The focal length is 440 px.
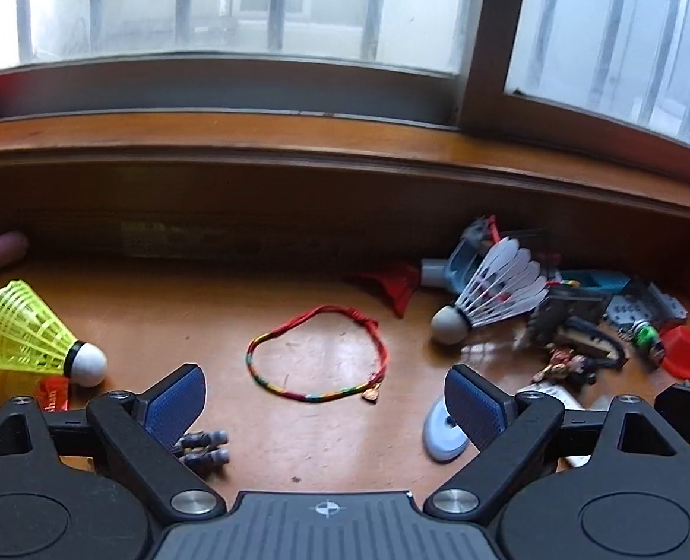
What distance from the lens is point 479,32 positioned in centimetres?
36.1

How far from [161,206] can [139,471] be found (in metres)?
0.30

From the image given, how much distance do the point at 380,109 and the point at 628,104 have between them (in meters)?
0.44

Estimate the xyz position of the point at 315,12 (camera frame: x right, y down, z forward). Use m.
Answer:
(-0.033, -0.321, 0.465)

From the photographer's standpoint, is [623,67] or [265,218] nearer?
[265,218]

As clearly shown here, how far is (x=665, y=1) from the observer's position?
44.6 cm

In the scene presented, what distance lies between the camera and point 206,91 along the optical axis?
40.9 centimetres

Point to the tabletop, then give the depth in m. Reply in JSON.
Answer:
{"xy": [198, 309], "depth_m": 0.312}

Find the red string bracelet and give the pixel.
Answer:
(317, 362)

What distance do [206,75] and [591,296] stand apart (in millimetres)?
409

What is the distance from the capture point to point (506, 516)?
0.05m

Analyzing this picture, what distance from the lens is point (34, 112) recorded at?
383mm

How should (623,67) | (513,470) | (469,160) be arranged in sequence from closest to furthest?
1. (513,470)
2. (469,160)
3. (623,67)

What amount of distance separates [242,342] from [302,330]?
1.71 inches

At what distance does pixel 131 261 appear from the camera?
1.130ft

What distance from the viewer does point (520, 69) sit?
20.69 inches

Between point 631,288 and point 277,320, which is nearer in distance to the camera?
point 277,320

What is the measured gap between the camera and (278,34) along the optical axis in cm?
47.7

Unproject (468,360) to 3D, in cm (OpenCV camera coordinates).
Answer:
(8.8, 5.8, 30.6)
